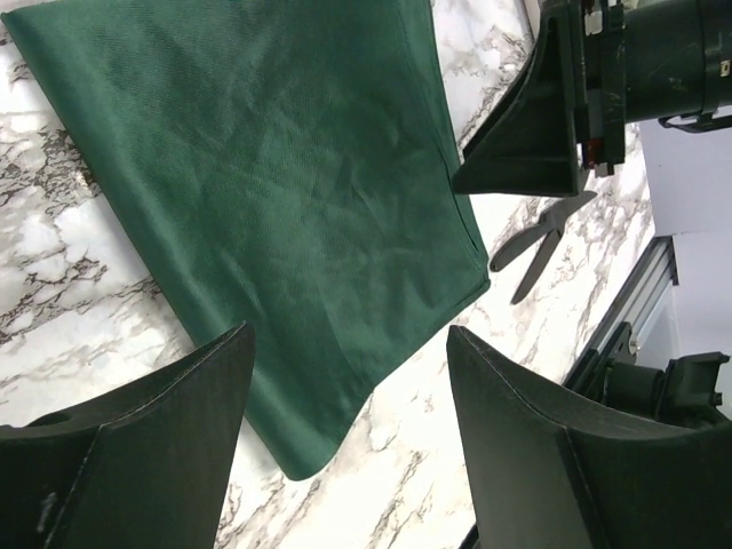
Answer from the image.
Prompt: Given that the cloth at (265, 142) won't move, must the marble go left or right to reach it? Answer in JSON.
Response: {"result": "right"}

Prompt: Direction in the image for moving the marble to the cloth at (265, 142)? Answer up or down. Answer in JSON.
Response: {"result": "up"}

